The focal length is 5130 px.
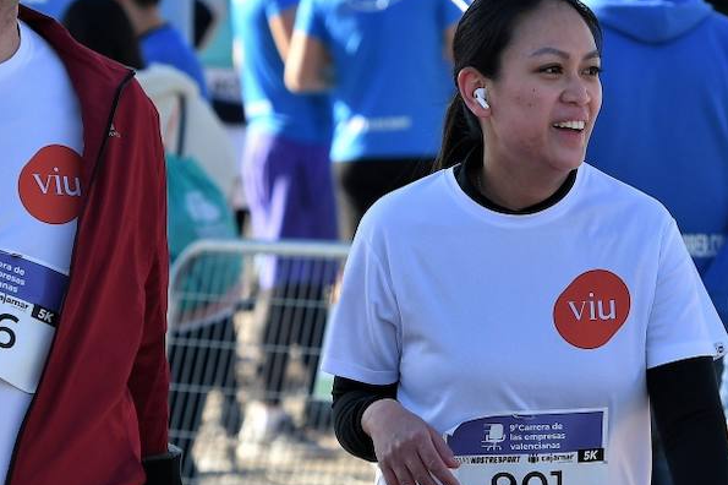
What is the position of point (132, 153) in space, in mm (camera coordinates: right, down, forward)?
(-340, -131, 7573)

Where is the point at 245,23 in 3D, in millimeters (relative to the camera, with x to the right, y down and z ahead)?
(-520, -957, 22533)

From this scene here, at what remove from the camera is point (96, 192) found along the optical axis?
743cm

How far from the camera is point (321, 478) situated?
16038 mm

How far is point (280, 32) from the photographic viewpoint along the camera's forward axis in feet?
73.4

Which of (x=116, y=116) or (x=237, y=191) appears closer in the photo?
(x=116, y=116)

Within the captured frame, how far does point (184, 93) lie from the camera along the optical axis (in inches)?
621

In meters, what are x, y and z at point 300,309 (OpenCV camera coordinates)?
(-0.19, 0.20, 15.47)

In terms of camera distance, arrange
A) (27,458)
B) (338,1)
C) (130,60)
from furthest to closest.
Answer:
(338,1) > (130,60) > (27,458)

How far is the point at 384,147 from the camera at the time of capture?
843 inches

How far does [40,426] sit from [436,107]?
550 inches

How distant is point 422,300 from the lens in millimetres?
7973

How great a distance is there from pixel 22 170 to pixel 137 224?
296 mm

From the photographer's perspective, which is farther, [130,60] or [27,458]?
[130,60]

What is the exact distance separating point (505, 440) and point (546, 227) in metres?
0.36

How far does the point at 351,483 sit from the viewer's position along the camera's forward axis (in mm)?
16098

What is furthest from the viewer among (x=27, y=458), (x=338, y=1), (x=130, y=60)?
(x=338, y=1)

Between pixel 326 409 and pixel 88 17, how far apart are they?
1.49 meters

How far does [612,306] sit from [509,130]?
0.35 m

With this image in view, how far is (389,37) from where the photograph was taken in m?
21.3

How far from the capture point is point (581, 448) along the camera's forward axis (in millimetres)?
7863

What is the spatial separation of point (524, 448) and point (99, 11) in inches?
295
